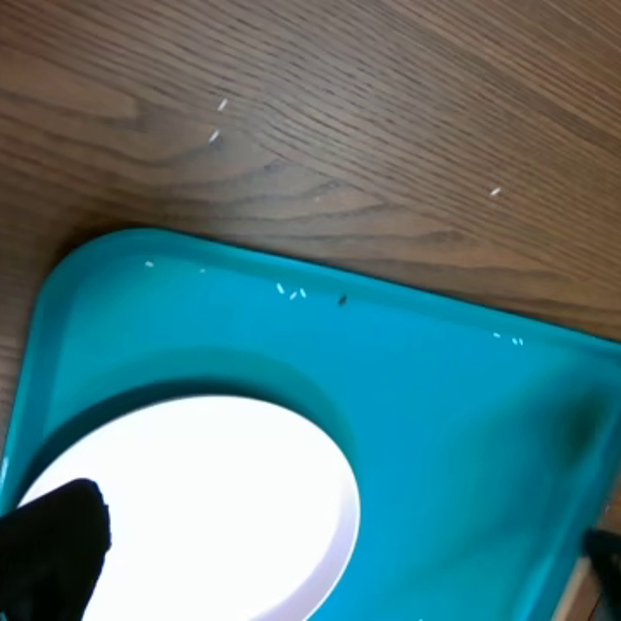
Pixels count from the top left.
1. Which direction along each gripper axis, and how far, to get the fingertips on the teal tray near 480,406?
Right by 6.9 centimetres, down by 14.9 centimetres and forward by 23.8 centimetres
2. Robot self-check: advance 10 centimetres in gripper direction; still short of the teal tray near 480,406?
Yes
